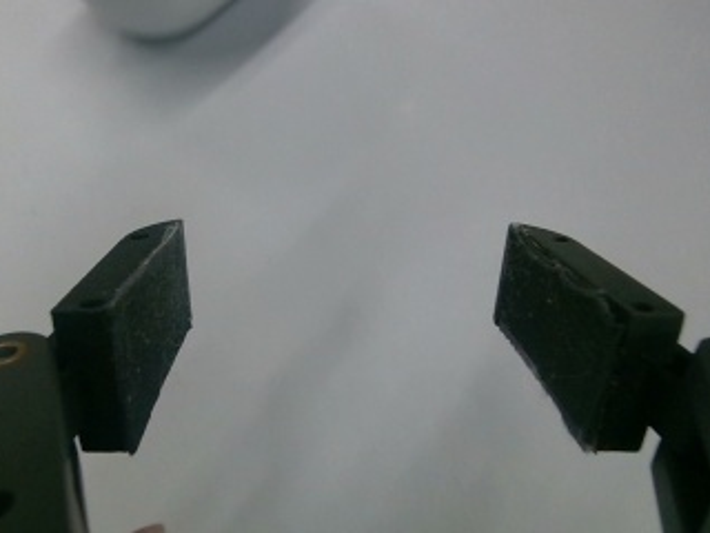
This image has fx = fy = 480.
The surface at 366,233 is 0.0cm above the table.
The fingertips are 8.4cm off the table.
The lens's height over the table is 18.1cm.
